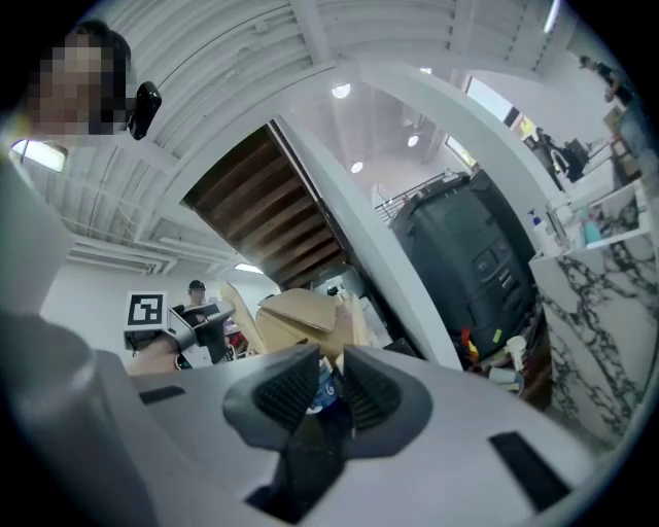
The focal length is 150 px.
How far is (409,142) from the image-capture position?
15.792ft

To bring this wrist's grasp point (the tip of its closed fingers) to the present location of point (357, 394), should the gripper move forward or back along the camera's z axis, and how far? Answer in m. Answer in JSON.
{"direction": "back", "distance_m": 0.026}

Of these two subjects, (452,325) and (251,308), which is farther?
(251,308)

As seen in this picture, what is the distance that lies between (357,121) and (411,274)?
5.437m

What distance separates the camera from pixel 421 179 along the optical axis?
16.595 feet

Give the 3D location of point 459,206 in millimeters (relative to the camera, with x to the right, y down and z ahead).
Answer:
(689, -316, 665)

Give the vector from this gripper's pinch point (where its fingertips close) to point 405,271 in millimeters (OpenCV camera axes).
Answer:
(329, -26, 535)

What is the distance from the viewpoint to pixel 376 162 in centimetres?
514.7

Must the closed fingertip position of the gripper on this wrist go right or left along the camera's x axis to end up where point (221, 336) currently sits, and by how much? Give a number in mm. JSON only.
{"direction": "left", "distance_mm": 183}

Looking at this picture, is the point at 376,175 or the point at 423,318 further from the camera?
the point at 376,175

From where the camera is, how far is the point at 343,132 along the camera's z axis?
12.969 feet

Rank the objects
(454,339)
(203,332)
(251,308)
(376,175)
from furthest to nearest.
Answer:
(376,175), (251,308), (454,339), (203,332)

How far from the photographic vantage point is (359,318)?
301mm

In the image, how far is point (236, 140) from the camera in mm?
1038

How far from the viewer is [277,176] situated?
60.02 inches

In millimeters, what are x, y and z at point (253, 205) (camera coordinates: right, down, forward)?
(-940, -724, 1699)

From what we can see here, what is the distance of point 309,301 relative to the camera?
2.338ft

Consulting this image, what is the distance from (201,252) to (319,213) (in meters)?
1.858

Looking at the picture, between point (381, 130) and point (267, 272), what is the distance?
224.91 inches

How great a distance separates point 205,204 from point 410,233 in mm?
2043

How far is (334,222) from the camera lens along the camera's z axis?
223.3 centimetres

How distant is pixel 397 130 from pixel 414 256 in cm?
614.1

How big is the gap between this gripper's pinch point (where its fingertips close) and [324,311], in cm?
53.3

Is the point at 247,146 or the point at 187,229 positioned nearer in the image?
the point at 247,146

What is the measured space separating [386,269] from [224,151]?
1666 millimetres

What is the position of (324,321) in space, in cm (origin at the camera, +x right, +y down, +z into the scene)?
(-2.3, 19.3, 50.9)

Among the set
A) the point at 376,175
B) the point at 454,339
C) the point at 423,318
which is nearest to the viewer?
the point at 423,318
